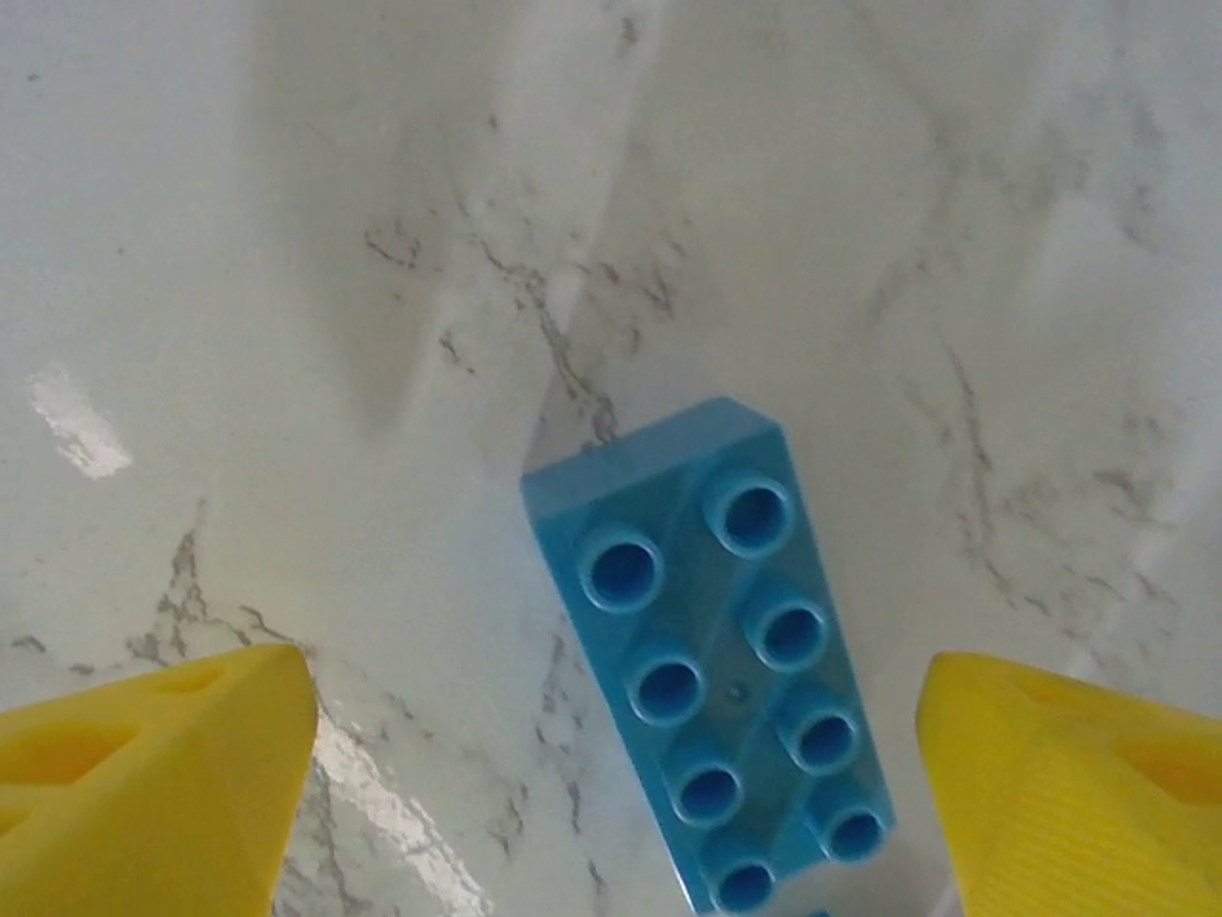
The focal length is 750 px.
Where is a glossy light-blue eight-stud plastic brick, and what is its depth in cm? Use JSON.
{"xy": [716, 660], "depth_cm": 9.1}
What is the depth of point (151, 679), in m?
0.080
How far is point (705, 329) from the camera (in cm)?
10.2
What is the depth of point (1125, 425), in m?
0.119
